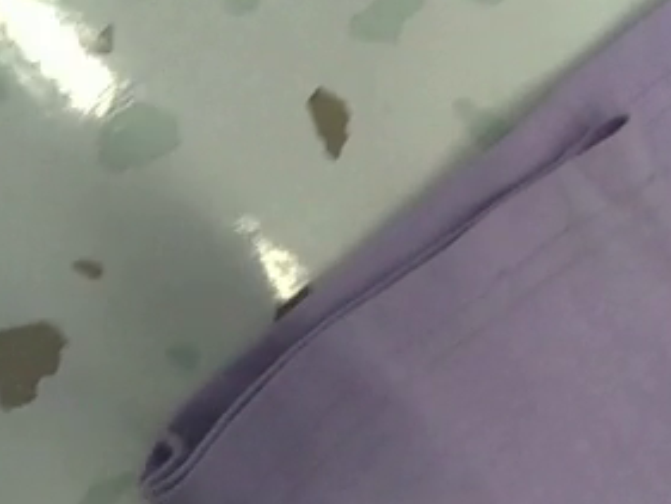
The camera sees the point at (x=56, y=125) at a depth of 17.2 cm.
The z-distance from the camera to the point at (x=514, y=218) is 19.5 cm.
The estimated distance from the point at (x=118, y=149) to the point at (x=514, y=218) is 7.9 cm.
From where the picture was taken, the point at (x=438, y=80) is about 18.9 cm away.
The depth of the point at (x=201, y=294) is 18.0 cm.
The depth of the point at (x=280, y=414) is 18.5 cm.
